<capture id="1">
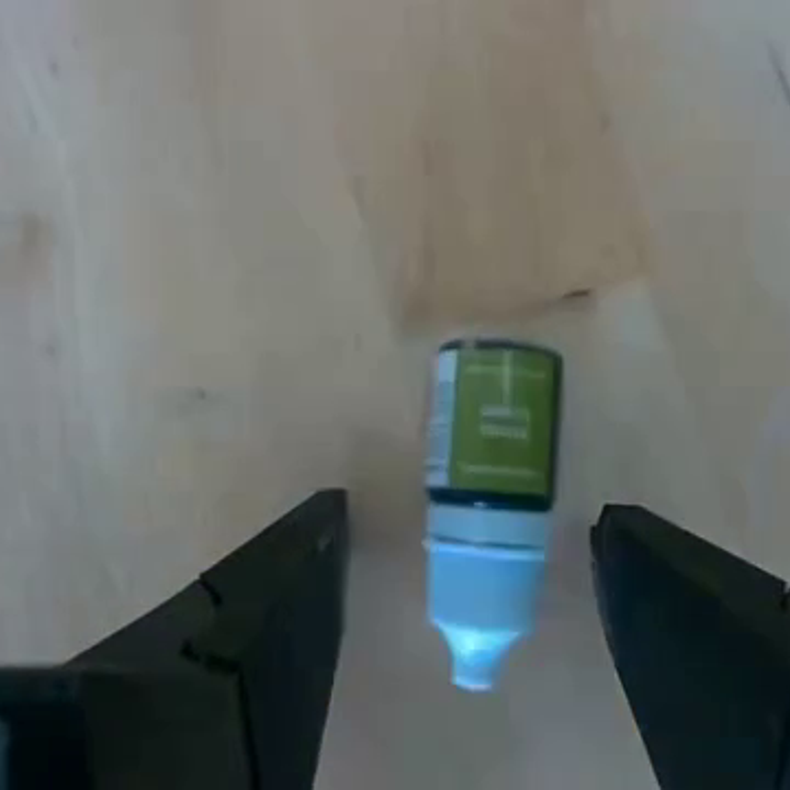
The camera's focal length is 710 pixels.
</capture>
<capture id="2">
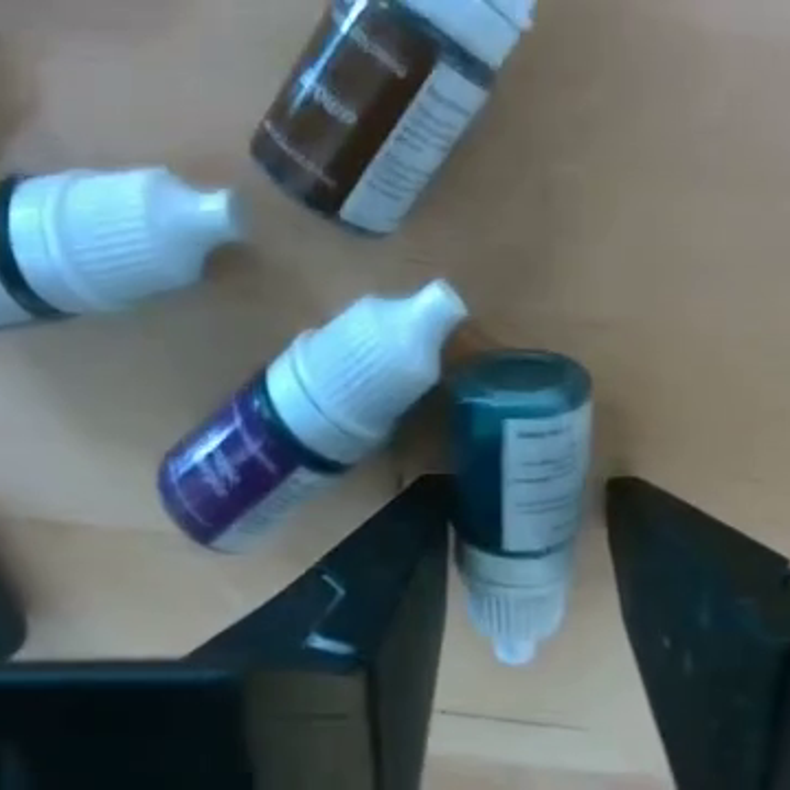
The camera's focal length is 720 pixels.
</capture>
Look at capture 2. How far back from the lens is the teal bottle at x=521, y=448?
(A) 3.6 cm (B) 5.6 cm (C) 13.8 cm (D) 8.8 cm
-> D
